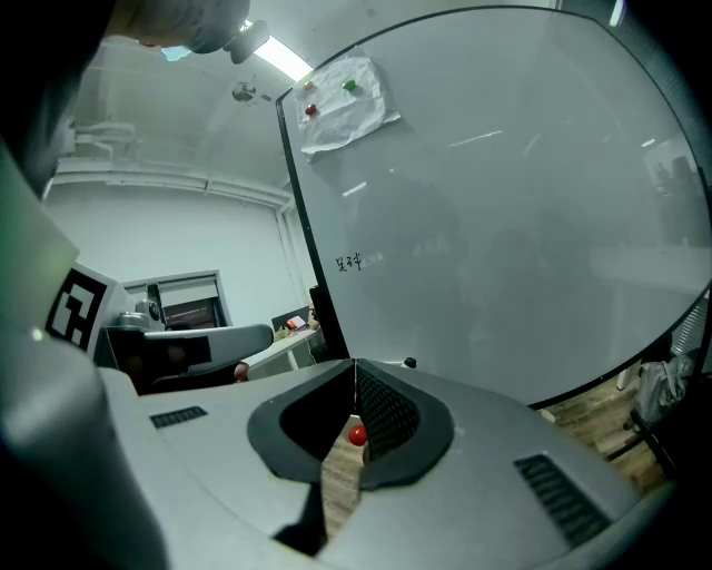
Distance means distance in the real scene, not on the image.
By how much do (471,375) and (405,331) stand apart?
13.5 centimetres

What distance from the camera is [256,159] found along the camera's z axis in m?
2.131

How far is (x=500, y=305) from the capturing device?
19.7 cm

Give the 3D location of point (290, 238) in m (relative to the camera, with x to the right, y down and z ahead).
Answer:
(-1.140, -0.742, 2.755)

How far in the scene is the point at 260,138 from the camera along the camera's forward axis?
71.81 inches

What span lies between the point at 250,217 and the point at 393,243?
279.6 centimetres

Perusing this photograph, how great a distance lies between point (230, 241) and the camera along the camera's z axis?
1.962 meters

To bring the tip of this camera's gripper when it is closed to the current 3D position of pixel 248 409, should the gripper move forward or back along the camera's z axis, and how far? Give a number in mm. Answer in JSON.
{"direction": "back", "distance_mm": 60}

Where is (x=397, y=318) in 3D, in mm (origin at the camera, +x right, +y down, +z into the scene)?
(67, 61, 267)

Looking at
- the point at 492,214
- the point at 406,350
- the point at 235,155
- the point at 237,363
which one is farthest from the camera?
the point at 235,155

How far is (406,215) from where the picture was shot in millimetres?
238

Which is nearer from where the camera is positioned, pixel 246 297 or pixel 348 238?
pixel 348 238

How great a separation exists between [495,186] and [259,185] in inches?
113.11

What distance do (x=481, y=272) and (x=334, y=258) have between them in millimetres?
238

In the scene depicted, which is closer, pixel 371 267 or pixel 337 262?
pixel 371 267

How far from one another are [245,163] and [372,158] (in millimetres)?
3085

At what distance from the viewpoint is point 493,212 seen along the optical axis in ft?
0.606

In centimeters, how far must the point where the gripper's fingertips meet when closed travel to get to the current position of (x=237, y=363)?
10.9

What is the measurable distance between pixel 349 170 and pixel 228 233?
2479 mm

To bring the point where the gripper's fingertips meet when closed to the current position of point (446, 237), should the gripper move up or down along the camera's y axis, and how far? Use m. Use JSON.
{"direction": "up", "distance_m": 0.115}

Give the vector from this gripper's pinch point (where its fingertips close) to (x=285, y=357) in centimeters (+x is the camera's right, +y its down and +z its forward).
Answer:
(-85.3, 86.6, 173.1)

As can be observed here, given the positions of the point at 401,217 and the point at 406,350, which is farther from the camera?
the point at 406,350

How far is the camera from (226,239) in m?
1.913

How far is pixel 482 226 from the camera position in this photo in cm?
19.5

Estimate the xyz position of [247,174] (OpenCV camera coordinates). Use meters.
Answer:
(-1.838, -1.808, 2.256)

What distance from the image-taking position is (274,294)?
2.320 m

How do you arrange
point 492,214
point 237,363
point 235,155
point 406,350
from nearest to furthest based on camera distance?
point 237,363 → point 492,214 → point 406,350 → point 235,155
